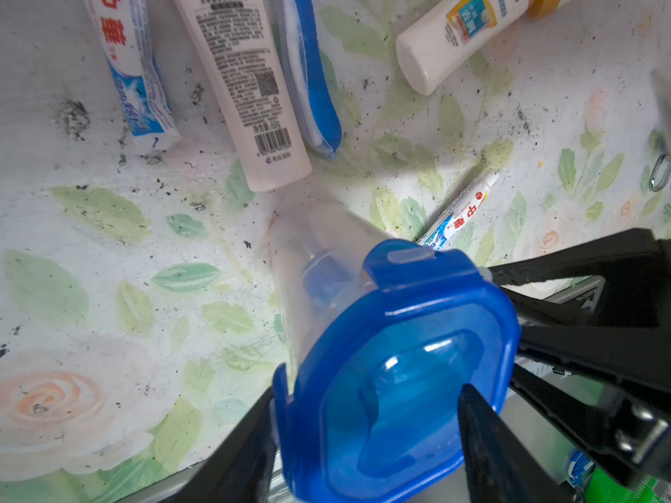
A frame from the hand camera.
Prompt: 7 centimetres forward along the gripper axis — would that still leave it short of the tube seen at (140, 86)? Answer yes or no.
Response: Yes

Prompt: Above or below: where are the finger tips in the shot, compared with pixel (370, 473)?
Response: Above

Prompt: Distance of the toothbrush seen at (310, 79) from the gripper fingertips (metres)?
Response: 0.161

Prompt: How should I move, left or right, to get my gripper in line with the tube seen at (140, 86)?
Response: left

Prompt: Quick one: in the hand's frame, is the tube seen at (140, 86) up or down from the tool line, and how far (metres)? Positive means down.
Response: -0.090

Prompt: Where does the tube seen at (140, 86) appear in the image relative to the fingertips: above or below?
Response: Above

